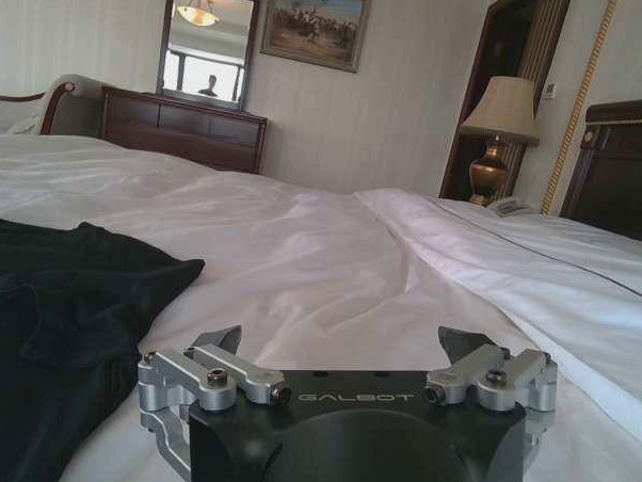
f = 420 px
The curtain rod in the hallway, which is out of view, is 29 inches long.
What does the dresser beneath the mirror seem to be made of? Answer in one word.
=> Wood
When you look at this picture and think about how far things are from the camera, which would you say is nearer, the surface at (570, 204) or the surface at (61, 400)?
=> The surface at (61, 400)
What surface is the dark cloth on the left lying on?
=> A bed with white bedding
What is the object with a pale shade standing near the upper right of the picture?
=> A table lamp
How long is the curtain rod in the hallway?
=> The curtain rod in the hallway is 29 inches long.
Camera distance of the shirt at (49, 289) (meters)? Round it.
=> 0.34 m
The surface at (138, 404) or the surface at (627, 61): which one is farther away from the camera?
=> The surface at (627, 61)
